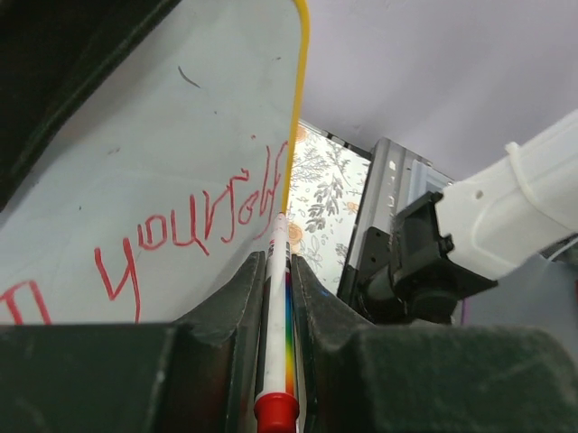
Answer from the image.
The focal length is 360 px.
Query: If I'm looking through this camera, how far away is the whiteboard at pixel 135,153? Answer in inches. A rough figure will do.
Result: Roughly 5 inches.
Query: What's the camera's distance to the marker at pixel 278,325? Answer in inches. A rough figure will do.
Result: Estimated at 4 inches.
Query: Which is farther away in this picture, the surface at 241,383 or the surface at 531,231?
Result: The surface at 531,231 is the farther one.
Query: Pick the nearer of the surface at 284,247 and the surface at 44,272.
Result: It looks like the surface at 44,272 is nearer.
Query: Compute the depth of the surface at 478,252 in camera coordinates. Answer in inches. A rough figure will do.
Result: Roughly 10 inches.
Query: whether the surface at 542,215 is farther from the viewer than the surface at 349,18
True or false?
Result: False.
